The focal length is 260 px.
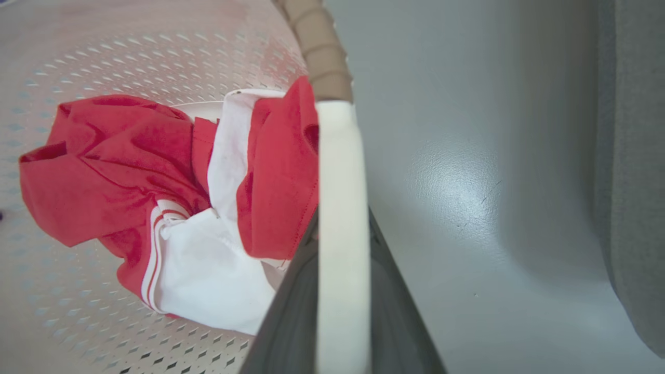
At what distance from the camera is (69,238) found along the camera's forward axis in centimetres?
17.9
